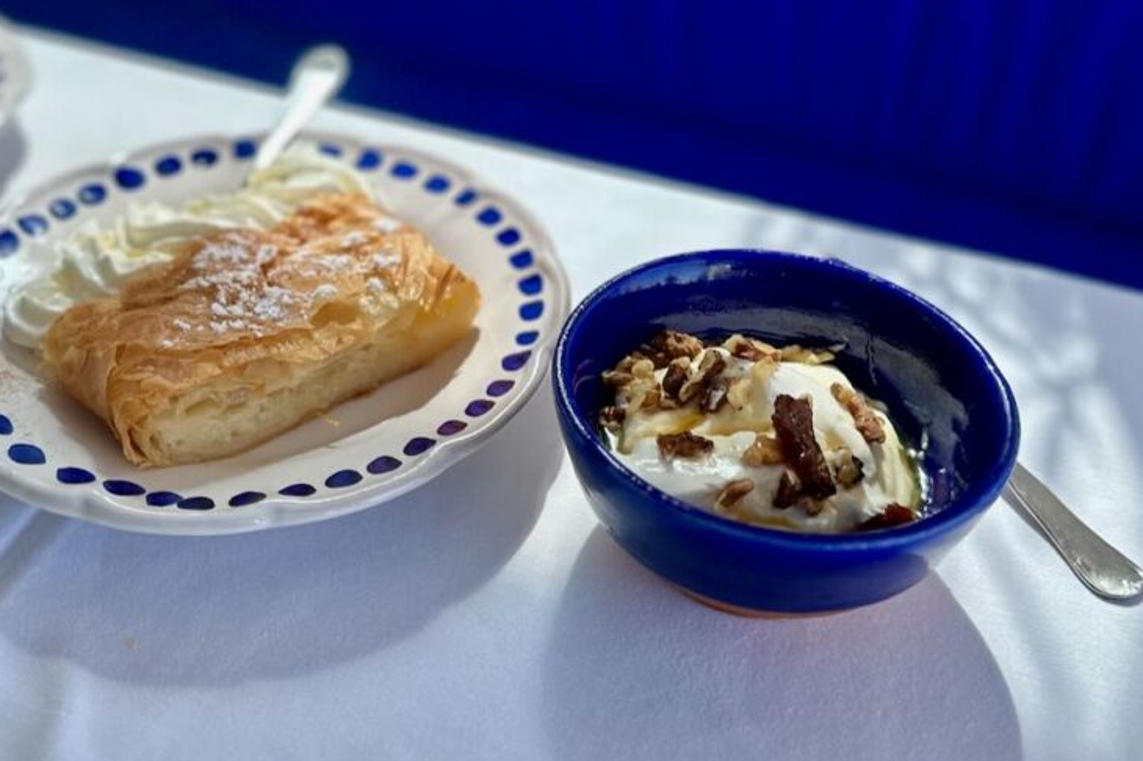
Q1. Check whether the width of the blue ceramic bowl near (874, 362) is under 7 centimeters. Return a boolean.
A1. false

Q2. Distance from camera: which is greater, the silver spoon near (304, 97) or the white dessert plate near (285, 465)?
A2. the silver spoon

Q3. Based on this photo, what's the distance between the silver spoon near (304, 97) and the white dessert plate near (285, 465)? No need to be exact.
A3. 21 centimeters

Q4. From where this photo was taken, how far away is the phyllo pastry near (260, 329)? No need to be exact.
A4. 65 centimeters

